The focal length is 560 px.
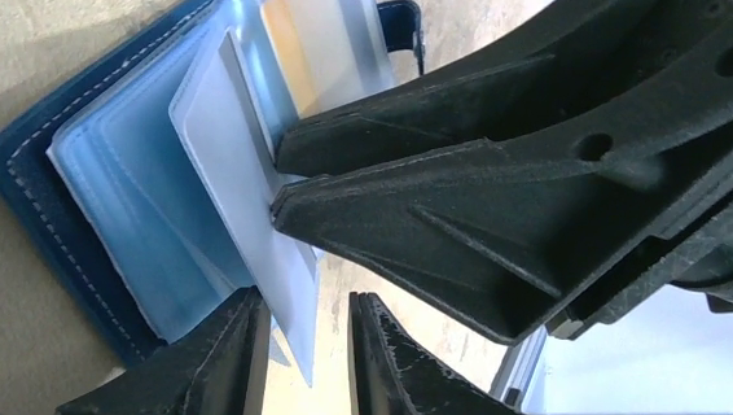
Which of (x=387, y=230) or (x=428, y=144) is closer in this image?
(x=387, y=230)

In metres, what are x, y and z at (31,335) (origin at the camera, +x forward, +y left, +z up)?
(0.113, 0.071, -0.027)

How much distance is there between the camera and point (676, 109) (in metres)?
0.126

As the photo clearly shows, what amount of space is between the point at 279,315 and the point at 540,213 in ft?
0.248

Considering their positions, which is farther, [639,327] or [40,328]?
[639,327]

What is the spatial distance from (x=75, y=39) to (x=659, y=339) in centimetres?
73.8

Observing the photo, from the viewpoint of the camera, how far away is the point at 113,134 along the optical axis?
11.4cm

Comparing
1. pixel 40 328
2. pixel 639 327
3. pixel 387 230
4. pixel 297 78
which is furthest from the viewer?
pixel 639 327

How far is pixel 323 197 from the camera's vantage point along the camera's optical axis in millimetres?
144

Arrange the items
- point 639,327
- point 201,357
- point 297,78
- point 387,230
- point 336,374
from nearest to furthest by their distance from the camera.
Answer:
point 201,357
point 387,230
point 297,78
point 336,374
point 639,327

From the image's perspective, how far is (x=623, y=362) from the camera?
0.725m

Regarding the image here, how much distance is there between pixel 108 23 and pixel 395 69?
14.5 cm

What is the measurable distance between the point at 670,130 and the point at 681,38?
0.146 ft

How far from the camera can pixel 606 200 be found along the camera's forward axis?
0.485ft

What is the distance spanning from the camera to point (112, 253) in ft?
0.387

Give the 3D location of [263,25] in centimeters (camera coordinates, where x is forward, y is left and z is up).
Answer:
(15.6, 2.9, 5.1)

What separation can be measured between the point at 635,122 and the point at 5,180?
13.3 cm

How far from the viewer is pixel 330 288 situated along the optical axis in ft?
0.739

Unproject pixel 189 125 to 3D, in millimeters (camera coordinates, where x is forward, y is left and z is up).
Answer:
(121, 39, 18)

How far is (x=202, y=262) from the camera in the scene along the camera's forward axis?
144 mm

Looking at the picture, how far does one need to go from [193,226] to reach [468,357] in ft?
1.074

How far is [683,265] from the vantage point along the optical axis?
153mm

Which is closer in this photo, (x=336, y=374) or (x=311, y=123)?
(x=311, y=123)
